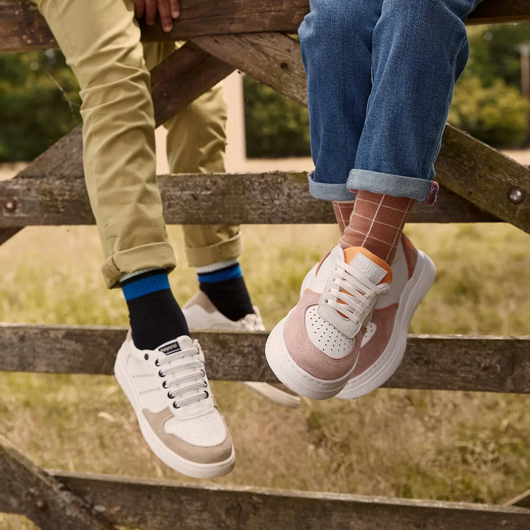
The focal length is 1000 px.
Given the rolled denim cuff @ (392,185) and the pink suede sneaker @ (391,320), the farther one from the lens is the pink suede sneaker.
